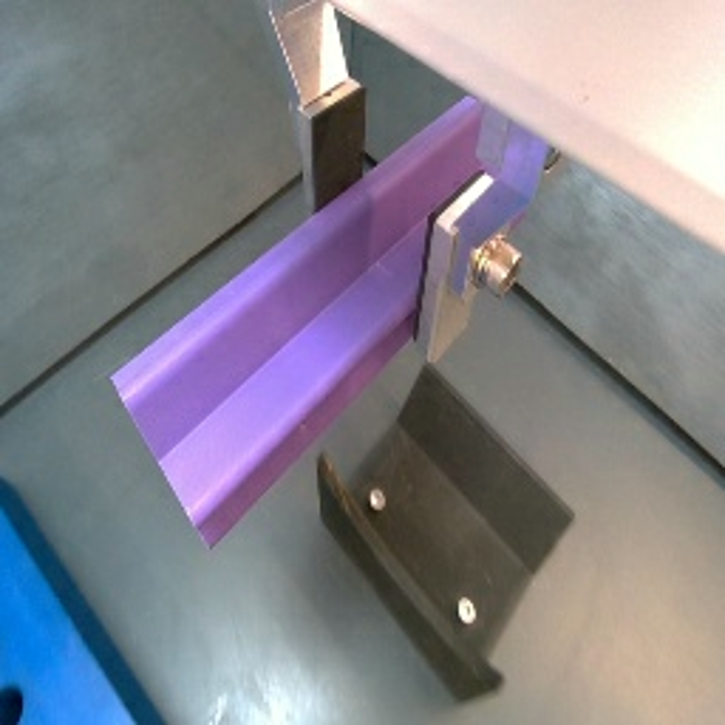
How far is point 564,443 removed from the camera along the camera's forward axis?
1.084 ft

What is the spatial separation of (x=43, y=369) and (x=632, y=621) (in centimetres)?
43.4

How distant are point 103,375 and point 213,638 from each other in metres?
0.18

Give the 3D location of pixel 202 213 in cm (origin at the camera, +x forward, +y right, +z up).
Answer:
(38.6, -13.2, 10.0)

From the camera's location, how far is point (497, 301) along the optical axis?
0.39 meters

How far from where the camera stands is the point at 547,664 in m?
0.27

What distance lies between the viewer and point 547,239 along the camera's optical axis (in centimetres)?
36.8

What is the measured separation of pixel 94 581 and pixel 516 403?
309 mm

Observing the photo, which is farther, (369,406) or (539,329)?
(539,329)

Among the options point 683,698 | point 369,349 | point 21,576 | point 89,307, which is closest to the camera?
point 369,349

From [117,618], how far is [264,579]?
91mm

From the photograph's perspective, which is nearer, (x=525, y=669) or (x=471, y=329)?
(x=525, y=669)

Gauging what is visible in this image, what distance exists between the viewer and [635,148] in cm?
6.1

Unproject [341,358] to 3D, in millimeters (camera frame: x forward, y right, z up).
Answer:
(126, -4, 2)

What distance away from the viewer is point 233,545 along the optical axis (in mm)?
293

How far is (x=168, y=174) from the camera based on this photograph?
369 mm

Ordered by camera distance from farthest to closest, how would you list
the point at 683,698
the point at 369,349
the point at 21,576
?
the point at 683,698
the point at 21,576
the point at 369,349

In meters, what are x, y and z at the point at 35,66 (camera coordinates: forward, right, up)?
(0.315, -0.228, 0.161)

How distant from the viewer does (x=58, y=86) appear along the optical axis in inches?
12.72

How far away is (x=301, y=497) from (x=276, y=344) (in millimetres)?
196

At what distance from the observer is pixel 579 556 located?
295 mm

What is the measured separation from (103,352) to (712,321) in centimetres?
46.1
